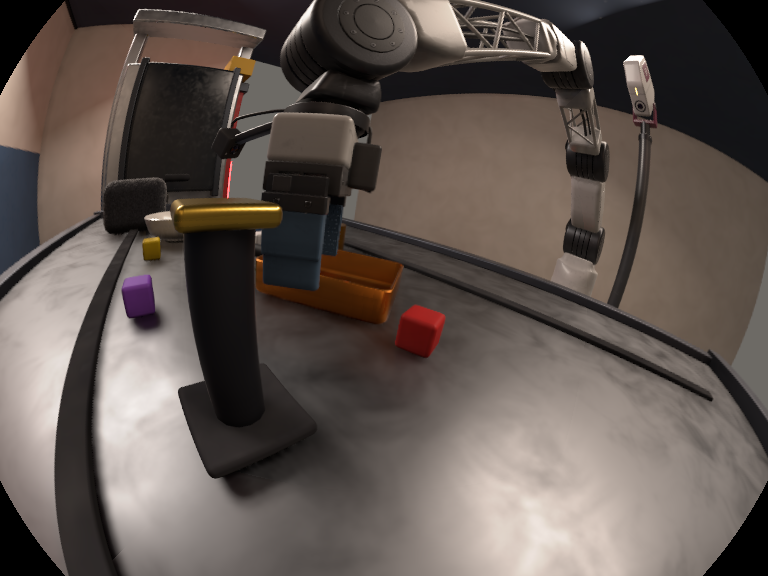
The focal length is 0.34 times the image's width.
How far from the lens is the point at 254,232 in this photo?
0.251ft

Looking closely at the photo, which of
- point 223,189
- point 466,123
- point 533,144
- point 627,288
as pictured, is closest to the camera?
point 223,189

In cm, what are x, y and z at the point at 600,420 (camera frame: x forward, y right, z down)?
(12.8, 16.3, 10.0)

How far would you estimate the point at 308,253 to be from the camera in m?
0.15

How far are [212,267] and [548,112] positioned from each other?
12.948 feet

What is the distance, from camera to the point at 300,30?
112mm

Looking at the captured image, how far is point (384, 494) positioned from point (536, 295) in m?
0.45

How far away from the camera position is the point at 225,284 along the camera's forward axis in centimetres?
6.9

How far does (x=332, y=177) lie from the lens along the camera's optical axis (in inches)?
5.80

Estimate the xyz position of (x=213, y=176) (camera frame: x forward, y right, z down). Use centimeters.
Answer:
(114.9, -96.4, -63.1)

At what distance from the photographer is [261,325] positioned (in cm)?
19.4

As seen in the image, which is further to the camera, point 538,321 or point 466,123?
point 466,123

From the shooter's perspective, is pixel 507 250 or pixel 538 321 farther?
pixel 507 250

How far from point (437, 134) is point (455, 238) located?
1.71 meters

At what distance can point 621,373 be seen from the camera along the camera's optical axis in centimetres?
19.1

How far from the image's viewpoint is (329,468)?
0.307ft

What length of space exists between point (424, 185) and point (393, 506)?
13.847 feet

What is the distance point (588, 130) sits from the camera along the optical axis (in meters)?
0.50

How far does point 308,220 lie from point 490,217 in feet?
11.80

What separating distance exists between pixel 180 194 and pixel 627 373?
5.925 feet

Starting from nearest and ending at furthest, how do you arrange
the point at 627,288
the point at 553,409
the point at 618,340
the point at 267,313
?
the point at 553,409, the point at 267,313, the point at 618,340, the point at 627,288

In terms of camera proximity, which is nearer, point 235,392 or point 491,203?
point 235,392

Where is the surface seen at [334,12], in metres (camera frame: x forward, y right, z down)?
(0.098, -0.032, -0.180)
